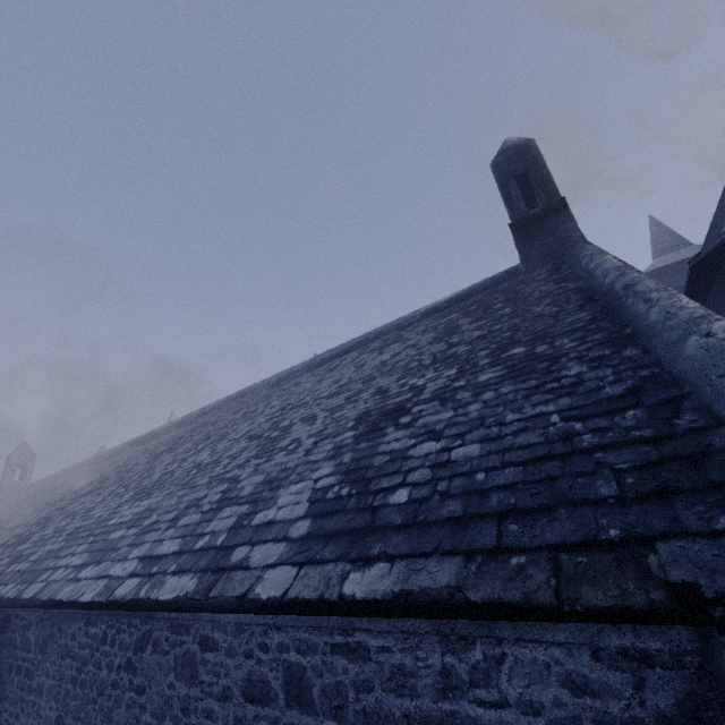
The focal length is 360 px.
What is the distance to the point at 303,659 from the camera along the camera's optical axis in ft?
10.9

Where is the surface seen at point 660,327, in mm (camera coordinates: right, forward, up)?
(3091, 3754, 358)

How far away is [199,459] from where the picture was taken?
905 centimetres

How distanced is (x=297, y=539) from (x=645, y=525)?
3.24m

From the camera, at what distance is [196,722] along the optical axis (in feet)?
12.7

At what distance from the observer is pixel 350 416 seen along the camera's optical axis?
6.44 m

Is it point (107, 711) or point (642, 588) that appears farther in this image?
point (107, 711)

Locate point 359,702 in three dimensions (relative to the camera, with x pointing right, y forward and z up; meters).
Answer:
(-0.02, 2.92, -2.74)

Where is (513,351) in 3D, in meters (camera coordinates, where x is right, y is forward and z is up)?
(2.24, 5.37, 0.16)

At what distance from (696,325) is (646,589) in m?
2.61

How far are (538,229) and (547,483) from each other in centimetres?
770

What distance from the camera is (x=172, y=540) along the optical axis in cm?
574

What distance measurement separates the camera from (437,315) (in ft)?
30.8

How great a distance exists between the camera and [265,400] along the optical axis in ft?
37.1

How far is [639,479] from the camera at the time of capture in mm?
2609

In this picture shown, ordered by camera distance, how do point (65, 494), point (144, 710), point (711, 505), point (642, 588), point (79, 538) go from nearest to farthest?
point (642, 588), point (711, 505), point (144, 710), point (79, 538), point (65, 494)

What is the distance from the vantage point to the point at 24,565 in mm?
8844

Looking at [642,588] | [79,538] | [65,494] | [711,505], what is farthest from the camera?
[65,494]

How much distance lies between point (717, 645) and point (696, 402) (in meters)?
1.78

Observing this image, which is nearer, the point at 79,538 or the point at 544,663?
the point at 544,663

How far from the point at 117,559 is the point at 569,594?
280 inches

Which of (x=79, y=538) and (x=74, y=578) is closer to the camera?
(x=74, y=578)

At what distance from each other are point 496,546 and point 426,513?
0.80 m
